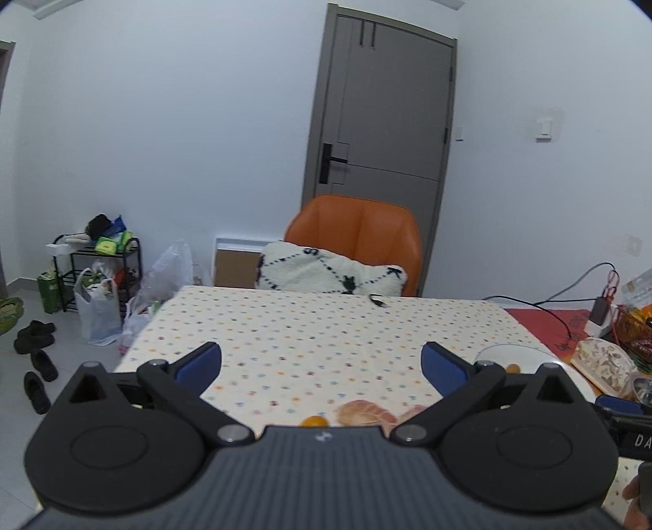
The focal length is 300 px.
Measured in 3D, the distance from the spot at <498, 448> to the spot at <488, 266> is 1.49 m.
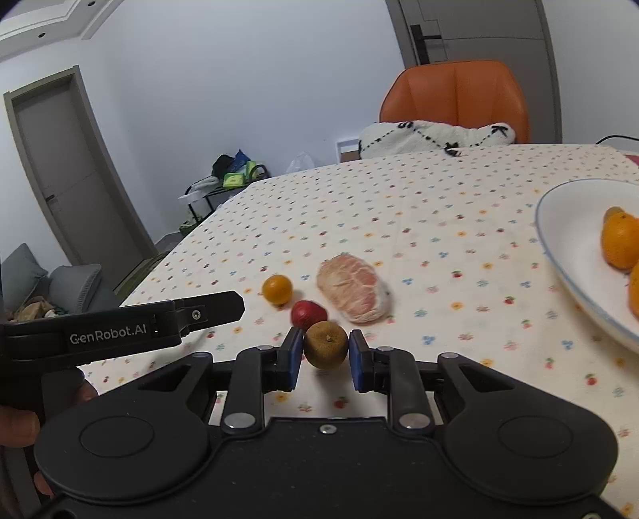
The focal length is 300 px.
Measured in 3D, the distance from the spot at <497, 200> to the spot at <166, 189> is 2.54 m.
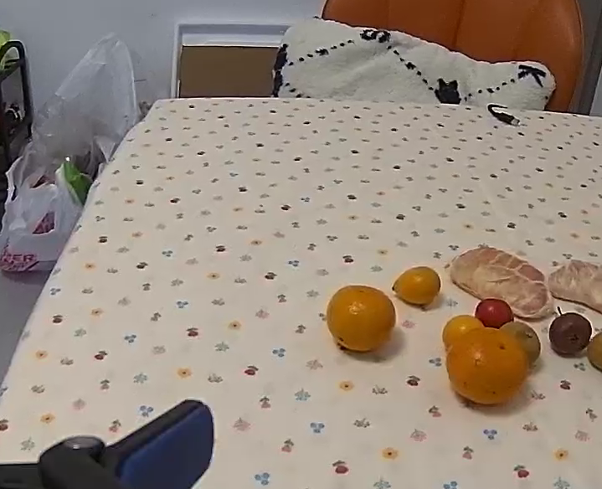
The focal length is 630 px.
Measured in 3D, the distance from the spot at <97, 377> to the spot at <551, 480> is 0.24 m.
